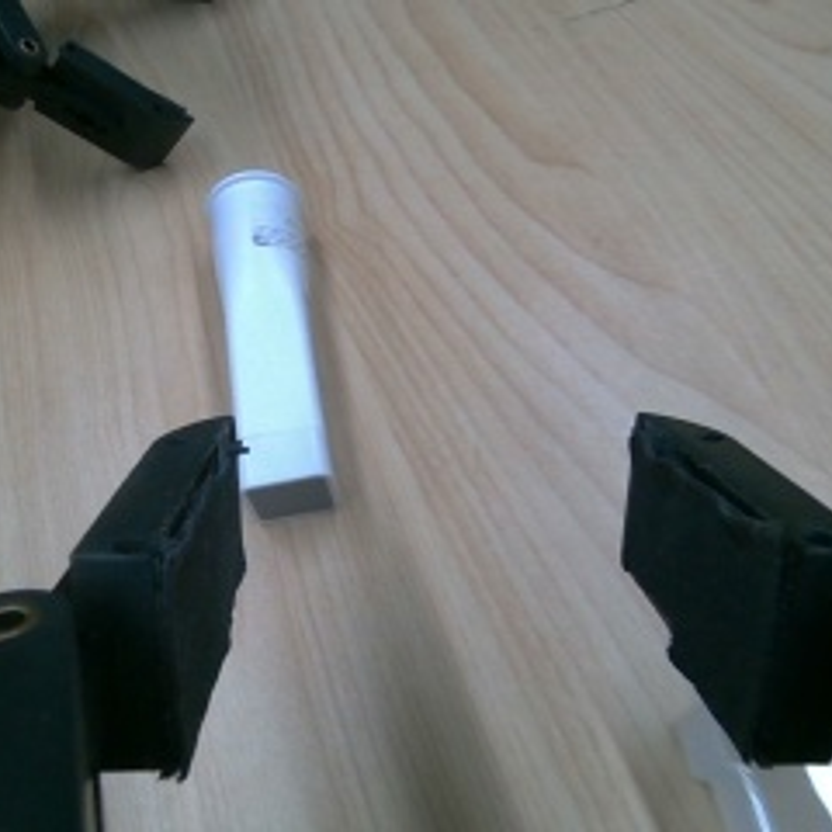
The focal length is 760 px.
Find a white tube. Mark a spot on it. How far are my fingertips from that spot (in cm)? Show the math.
Where the fingertips would meet: at (429, 459), depth ≈ 11.2 cm
White tube: at (286, 476), depth ≈ 15.5 cm
Ahead = object depth − fingertip depth = 15.5 − 11.2 = 4.3 cm
Right of the fingertips ≈ -2.6 cm
Down from the fingertips ≈ 0.6 cm
Distance = √(ahead² + right² + down²) = √(4.3² + (-2.6)² + 0.6²) = 5.1 cm
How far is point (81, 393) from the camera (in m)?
0.195
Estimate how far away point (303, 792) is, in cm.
14.2
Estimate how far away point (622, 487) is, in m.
0.169
